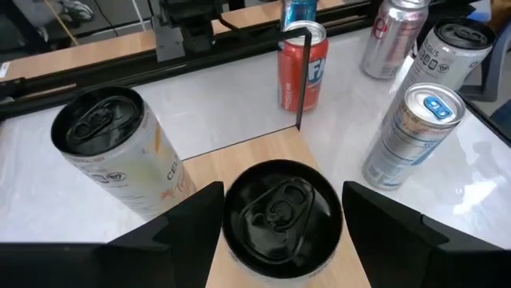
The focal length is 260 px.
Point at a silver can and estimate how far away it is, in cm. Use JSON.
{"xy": [402, 17], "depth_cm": 35.7}
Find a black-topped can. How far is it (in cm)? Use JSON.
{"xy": [283, 213], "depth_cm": 11.5}
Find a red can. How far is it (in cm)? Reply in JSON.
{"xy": [291, 53], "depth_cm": 32.5}
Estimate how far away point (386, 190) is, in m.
0.330
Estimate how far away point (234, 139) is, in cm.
38.9
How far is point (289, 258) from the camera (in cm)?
10.5
